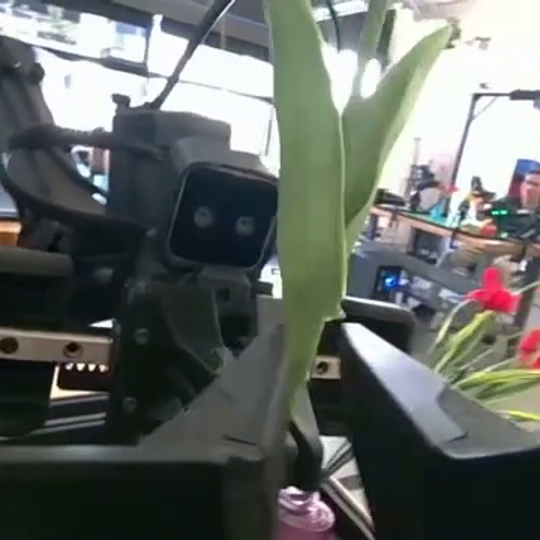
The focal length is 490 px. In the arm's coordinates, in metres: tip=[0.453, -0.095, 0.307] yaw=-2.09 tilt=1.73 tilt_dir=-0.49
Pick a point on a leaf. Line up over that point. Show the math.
Leaf: at (312, 255)
Spot straight below the gripper: (324, 347)
Offset right in the picture ≈ -0.007 m
Offset up in the picture ≈ 0.000 m
Picture right, in the arm's axes = (cos(yaw), sin(yaw)) = (cos(-2.09), sin(-2.09)) = (-0.496, -0.868)
Picture up, in the arm's axes = (-sin(yaw), cos(yaw)) = (0.868, -0.496)
Move = offset right × picture right + offset up × picture up = -0.007 × (-0.496, -0.868) + 0.000 × (0.868, -0.496) = (0.003, 0.006) m
New position = tip + move = (0.453, -0.095) + (0.003, 0.006) = (0.456, -0.089) m
Length of the move = √(0.003² + 0.006²) = 0.007 m
Lined up before moving (within 0.02 m)? 0.007 < 0.02, so yes
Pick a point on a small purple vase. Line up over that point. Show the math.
Small purple vase: at (305, 515)
Spot straight below the gripper: (324, 347)
Offset right in the picture ≈ 0.053 m (measured in the arm's xy plane; from this camera angle, the point appears left of the landing spot)
Offset up in the picture ≈ 0.249 m (measured in the arm's xy plane; from this camera angle, the point appears below the landing spot)
Picture right, in the arm's axes = (cos(yaw), sin(yaw)) = (cos(-2.09), sin(-2.09)) = (-0.496, -0.868)
Picture up, in the arm's axes = (-sin(yaw), cos(yaw)) = (0.868, -0.496)
Move = offset right × picture right + offset up × picture up = 0.053 × (-0.496, -0.868) + 0.249 × (0.868, -0.496) = (0.190, -0.170) m
New position = tip + move = (0.453, -0.095) + (0.190, -0.170) = (0.643, -0.265) m
Length of the move = √(0.190² + (-0.170)²) = 0.255 m
Lined up before moving (within 0.02 m)? 0.255 ≥ 0.02, so no
